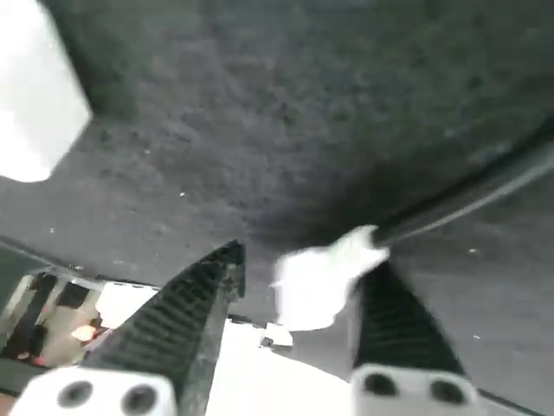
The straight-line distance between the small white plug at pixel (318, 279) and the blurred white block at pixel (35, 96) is 8 cm.
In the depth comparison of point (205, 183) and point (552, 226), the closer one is point (552, 226).
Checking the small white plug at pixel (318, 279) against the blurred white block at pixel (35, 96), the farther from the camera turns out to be the small white plug.
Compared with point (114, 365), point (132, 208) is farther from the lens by 5 cm.
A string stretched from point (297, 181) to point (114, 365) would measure 6 cm.
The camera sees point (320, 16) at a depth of 6 cm.
